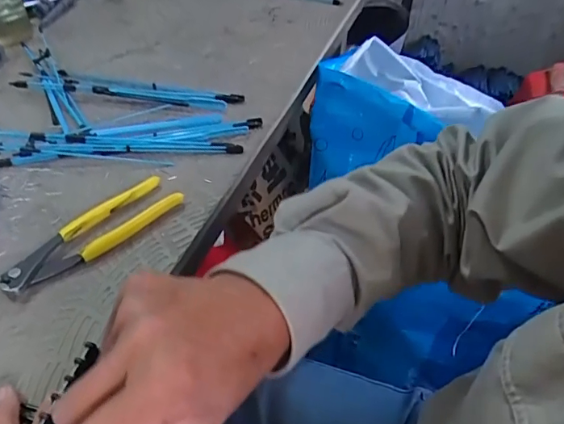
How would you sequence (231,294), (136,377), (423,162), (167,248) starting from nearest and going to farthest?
(136,377), (231,294), (423,162), (167,248)

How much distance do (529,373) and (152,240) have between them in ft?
0.979

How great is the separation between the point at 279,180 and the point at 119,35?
32.5cm

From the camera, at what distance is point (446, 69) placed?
1609 millimetres

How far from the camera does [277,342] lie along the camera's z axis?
0.733ft

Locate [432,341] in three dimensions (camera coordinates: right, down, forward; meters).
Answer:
(0.233, 0.201, 0.744)

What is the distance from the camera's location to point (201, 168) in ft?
1.561

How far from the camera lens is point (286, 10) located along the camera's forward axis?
0.706 metres

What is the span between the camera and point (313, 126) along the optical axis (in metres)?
0.694

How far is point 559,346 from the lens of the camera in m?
0.212

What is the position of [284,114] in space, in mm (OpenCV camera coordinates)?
(2, -114, 557)

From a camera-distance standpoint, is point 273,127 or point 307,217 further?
point 273,127

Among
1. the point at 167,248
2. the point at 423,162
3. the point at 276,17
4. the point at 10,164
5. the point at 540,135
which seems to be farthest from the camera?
the point at 276,17

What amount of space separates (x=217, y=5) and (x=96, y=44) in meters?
0.194

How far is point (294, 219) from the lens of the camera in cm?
29.3

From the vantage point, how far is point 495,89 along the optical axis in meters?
1.589

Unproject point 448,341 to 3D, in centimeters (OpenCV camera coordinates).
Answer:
(25.2, 19.7, 72.9)

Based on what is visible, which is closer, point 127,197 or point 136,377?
point 136,377

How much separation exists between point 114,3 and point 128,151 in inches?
14.09

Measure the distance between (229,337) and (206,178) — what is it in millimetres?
279

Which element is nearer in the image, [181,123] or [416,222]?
[416,222]

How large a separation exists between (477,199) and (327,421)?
31.7 cm

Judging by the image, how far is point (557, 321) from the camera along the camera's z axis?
21.5 cm
